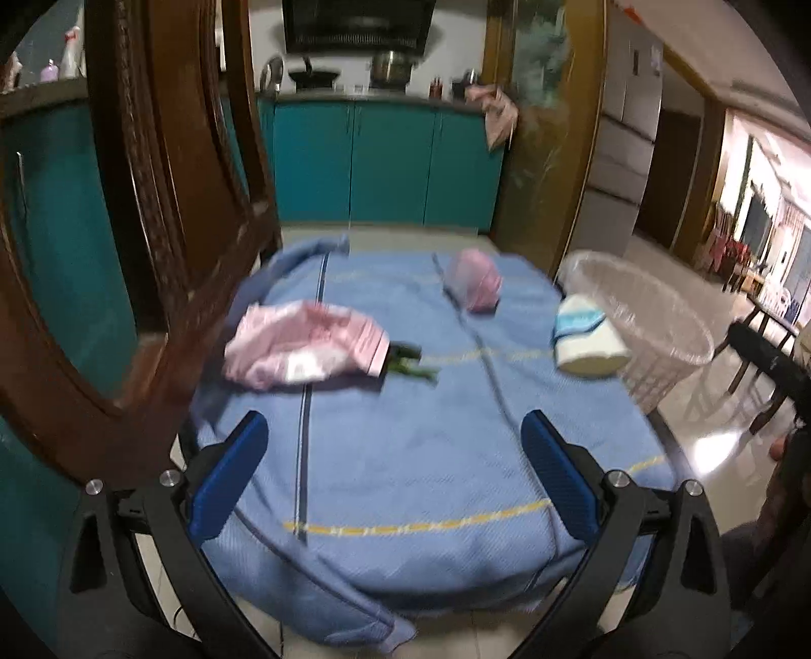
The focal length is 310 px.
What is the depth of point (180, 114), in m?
0.15
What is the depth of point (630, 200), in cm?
149.9
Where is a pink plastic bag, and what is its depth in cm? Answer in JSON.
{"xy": [297, 341], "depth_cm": 25.6}
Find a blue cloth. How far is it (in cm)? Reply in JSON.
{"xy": [398, 492], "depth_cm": 18.8}
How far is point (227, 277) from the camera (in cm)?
24.2
